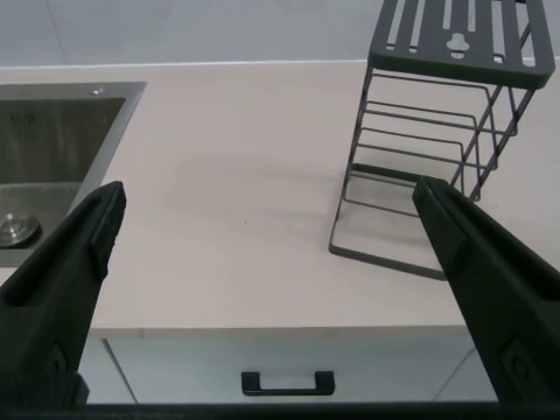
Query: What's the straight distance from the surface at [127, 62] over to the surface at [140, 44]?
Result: 4.3 centimeters
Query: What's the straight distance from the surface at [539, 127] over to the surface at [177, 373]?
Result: 60.0 centimeters
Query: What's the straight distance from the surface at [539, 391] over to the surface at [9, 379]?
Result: 9.7 centimeters
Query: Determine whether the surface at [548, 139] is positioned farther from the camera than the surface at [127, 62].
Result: no
